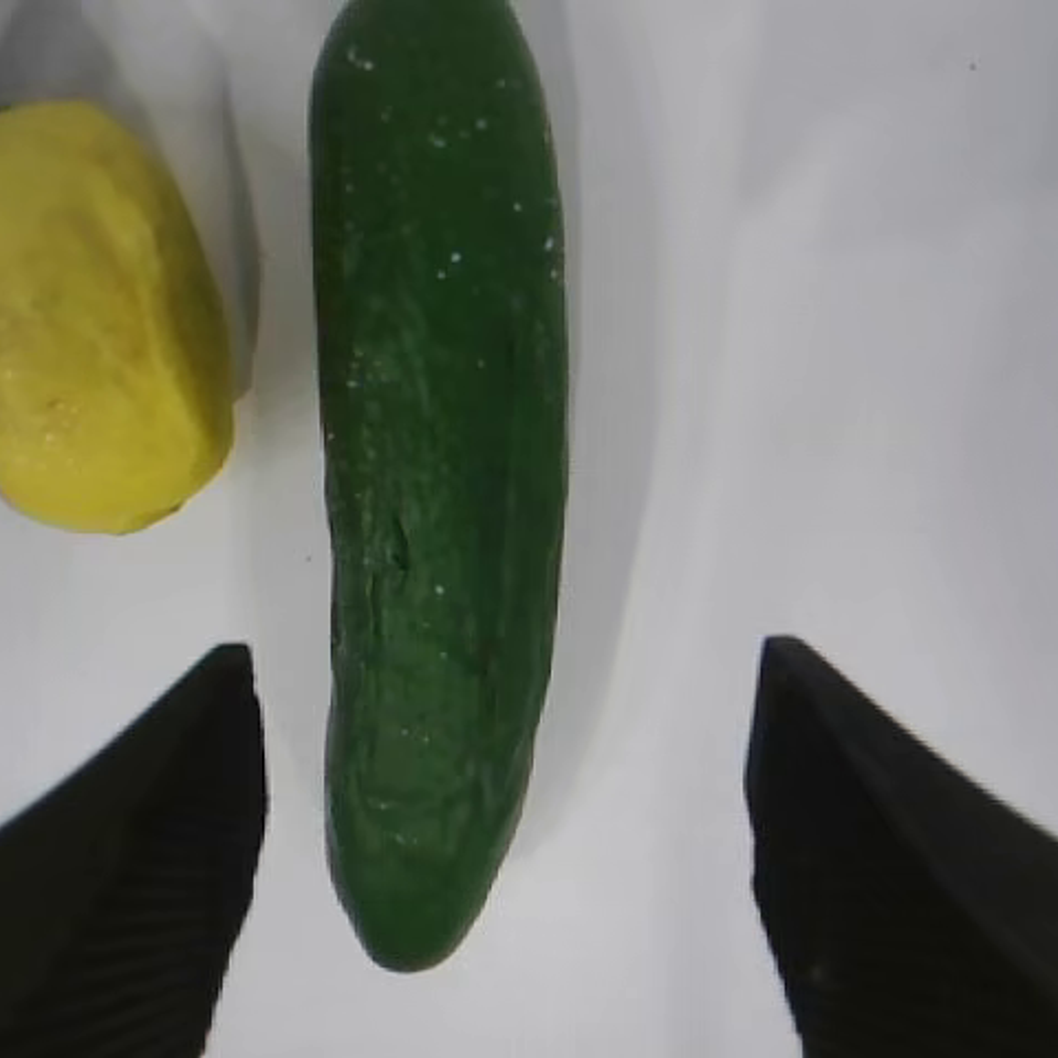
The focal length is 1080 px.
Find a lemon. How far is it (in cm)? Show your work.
Location: (60, 287)
Opposite edges: (1, 112), (140, 528)
Size in pixels = √((140 − 1)² + (528 − 112)²) = 439 px
Physical size ≈ 6.9 cm
Distance = focal length × physical size / size in pixels = 1080 × 6.9 / 439 = 17.0 cm
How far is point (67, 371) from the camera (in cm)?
17.2
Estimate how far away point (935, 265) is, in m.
0.19
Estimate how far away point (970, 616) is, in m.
0.21
